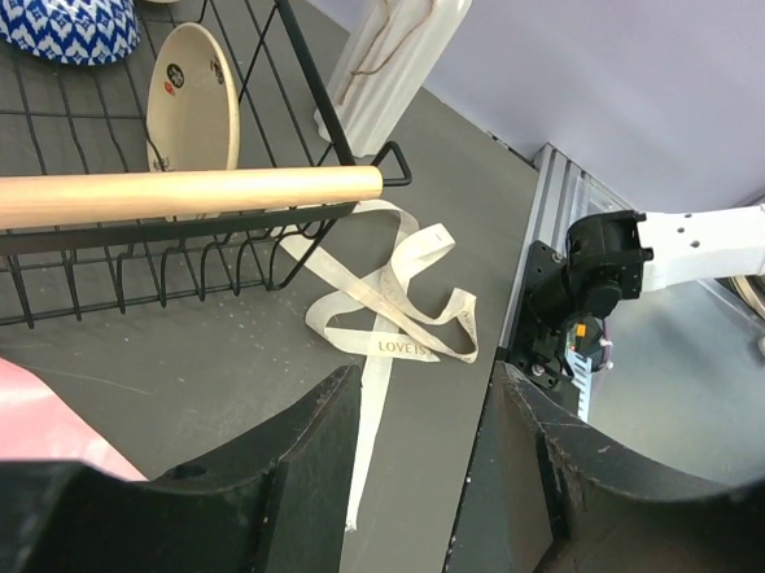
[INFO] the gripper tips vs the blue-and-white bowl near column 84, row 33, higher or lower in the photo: lower
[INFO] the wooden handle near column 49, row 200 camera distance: 187 millimeters
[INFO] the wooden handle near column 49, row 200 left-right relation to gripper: left
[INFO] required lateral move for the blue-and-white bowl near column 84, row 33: left
